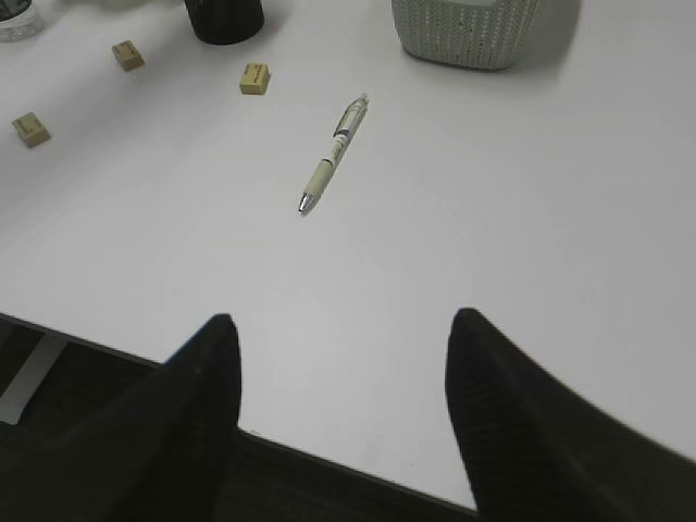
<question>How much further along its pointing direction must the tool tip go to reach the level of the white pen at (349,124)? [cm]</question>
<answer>Approx. 37.1cm</answer>
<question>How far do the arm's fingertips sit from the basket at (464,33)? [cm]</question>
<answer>Approx. 41.7cm</answer>
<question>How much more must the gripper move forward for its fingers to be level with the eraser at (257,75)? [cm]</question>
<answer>Approx. 42.8cm</answer>
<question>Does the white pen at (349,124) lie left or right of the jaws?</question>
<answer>Right</answer>
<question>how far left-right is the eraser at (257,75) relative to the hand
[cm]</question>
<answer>7.5cm left</answer>
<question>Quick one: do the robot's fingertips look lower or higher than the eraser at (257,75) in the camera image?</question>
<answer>Lower</answer>
